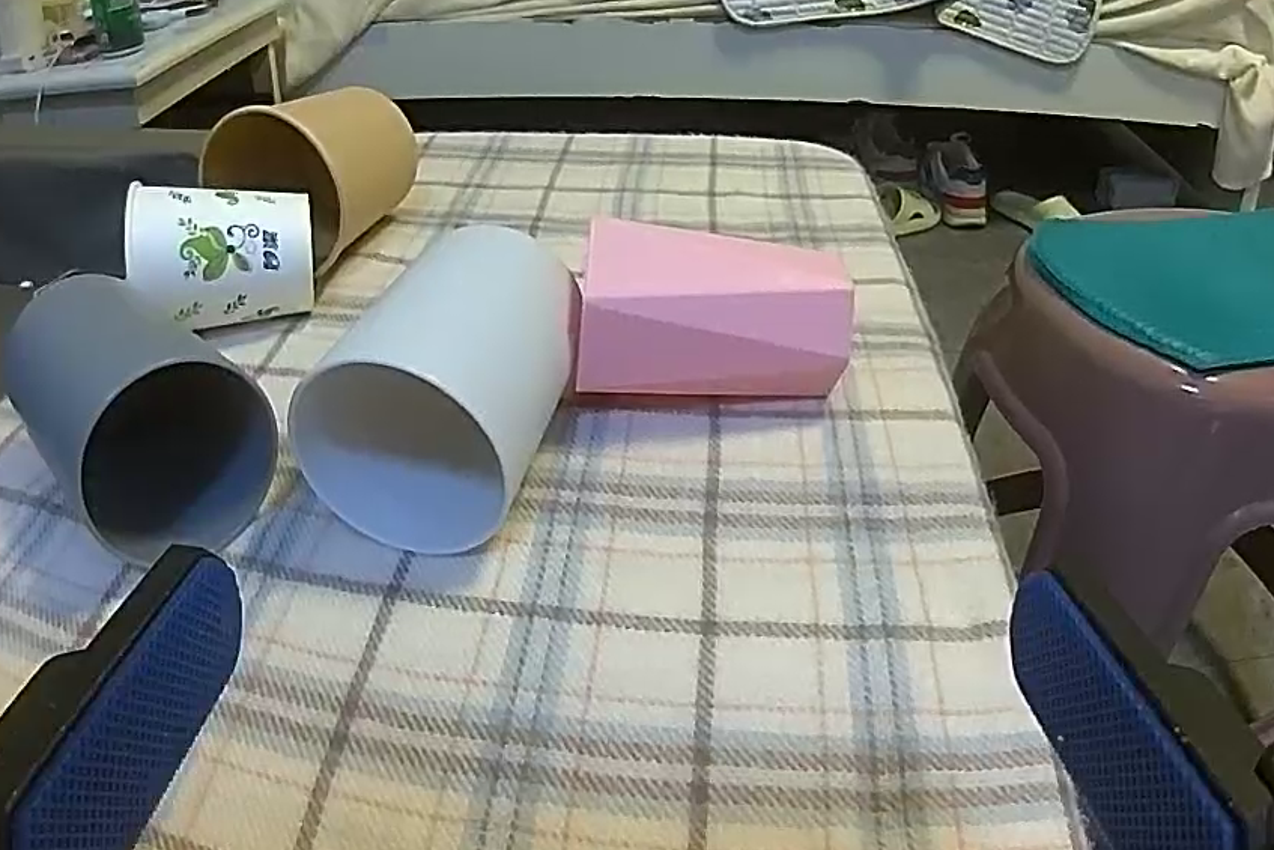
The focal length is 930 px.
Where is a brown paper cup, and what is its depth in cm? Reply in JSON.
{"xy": [316, 167], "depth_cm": 43.3}
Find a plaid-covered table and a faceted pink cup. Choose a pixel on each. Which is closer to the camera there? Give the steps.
Plaid-covered table: pixel (632, 786), depth ≈ 20.3 cm
Faceted pink cup: pixel (707, 310), depth ≈ 31.7 cm
Compare the depths: 20.3 < 31.7
Closer to the camera: plaid-covered table
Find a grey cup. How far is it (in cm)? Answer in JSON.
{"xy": [151, 409], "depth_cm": 31.8}
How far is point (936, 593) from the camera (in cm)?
25.7
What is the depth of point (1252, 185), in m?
1.492
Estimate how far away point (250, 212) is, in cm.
37.6
